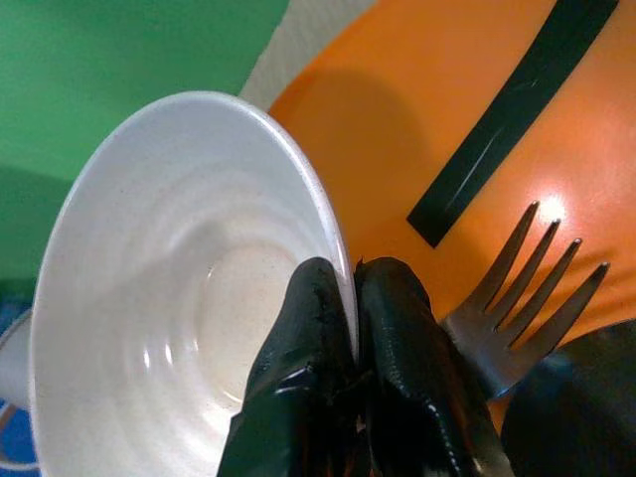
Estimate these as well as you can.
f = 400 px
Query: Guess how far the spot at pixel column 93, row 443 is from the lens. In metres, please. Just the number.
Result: 0.159
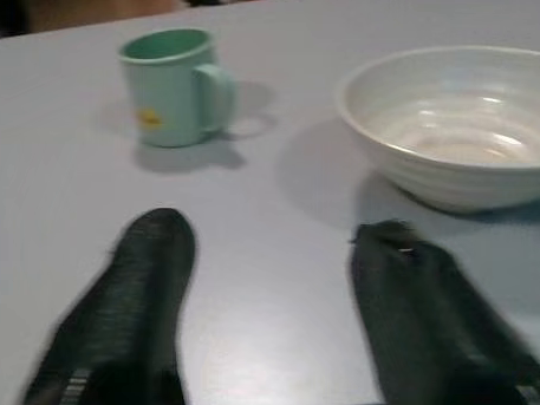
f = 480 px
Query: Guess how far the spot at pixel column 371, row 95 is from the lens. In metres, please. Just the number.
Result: 0.343
